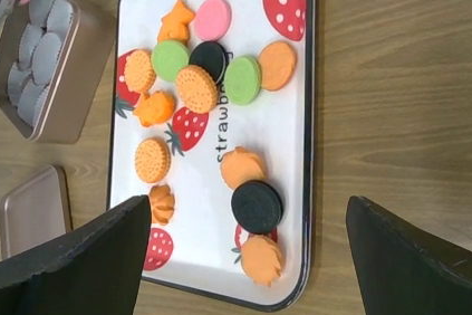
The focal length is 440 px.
claw tip to the pink cookie @ (213, 17) distance ... 0.316 m
measured fingertip distance to the black cookie @ (258, 207) ... 0.218 m
remaining stroke from the fingertips to the orange cookie @ (195, 84) ... 0.217 m
